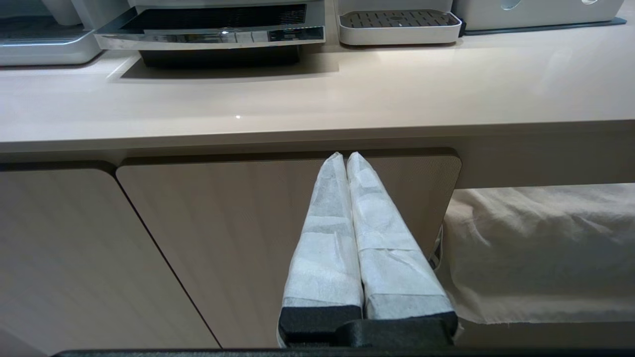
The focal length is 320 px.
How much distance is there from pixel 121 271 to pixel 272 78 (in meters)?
0.388

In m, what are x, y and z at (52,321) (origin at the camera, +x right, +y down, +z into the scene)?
(-0.524, 0.273, 0.626)

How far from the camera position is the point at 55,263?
490mm

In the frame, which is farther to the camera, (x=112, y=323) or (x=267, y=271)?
(x=112, y=323)

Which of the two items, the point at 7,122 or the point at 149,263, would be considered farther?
the point at 149,263

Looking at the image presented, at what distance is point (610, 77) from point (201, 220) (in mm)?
563

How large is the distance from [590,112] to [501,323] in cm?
51.2

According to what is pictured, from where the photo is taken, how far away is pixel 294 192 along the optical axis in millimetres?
392

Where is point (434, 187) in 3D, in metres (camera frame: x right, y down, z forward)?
(0.141, 0.006, 0.391)

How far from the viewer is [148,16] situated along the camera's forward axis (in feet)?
1.523

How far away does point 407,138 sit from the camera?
1.144ft

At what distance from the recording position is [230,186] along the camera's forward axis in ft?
1.261

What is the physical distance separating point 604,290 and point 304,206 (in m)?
0.729

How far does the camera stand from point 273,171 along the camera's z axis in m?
0.369

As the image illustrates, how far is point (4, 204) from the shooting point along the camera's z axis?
15.81 inches

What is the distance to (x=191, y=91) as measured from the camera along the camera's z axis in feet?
1.345

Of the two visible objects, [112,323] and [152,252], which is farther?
[112,323]
